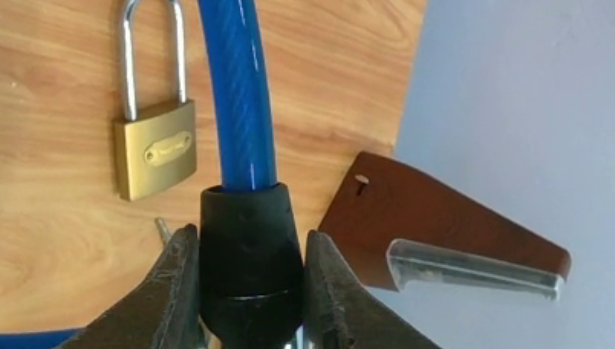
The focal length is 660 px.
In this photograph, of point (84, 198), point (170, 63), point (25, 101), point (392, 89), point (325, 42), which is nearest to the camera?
point (25, 101)

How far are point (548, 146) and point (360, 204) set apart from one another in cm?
23.3

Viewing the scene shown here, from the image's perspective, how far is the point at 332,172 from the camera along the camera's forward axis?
23.28 inches

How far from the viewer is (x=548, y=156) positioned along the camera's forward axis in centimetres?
70.0

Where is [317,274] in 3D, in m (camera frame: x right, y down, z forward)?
(0.002, 0.018, 0.118)

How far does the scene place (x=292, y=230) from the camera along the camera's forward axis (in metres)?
0.143

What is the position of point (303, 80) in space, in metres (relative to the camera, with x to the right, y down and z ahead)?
(-0.004, -0.073, 0.512)

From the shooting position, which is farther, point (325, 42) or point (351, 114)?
point (351, 114)

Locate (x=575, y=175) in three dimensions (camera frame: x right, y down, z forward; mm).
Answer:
(270, 1, 688)

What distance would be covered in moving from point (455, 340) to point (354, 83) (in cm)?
32.5

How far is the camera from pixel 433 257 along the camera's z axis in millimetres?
569

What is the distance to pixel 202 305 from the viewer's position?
0.138 meters

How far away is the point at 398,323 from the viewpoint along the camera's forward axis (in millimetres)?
96

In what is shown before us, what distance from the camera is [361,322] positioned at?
95mm

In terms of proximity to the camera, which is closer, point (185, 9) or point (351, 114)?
point (185, 9)

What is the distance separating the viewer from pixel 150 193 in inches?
14.45

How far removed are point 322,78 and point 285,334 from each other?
0.412 meters

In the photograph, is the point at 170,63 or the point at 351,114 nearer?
the point at 170,63

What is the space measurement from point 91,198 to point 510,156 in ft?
1.631

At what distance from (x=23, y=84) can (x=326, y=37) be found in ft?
0.932

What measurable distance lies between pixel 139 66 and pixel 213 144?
9.0 centimetres

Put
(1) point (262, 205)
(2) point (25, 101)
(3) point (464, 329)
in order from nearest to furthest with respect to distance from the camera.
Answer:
(1) point (262, 205)
(2) point (25, 101)
(3) point (464, 329)

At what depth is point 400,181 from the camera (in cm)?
60.3
